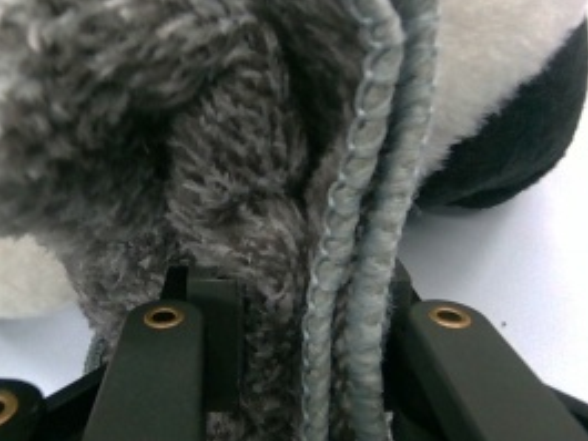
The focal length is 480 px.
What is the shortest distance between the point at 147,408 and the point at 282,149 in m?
0.043

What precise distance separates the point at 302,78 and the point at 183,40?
19 mm

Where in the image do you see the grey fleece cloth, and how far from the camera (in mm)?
(214,200), 78 mm

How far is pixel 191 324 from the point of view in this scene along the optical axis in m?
0.069

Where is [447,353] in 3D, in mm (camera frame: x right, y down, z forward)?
(20, 18, 66)

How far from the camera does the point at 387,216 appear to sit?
7.4 cm

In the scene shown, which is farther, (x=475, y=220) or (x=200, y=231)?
(x=475, y=220)

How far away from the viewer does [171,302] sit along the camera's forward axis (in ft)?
0.242

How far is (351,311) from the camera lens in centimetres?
7.5

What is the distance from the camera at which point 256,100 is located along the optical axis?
73mm

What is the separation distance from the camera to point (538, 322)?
0.151 m

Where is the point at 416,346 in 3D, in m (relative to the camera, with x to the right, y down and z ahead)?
(0.017, 0.018, 0.070)

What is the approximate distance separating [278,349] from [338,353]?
0.034ft

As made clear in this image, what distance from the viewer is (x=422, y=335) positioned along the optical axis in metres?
0.070

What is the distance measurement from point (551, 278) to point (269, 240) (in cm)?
11.4

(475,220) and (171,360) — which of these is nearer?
(171,360)

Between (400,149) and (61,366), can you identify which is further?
(61,366)

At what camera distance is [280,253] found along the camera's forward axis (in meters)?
0.077
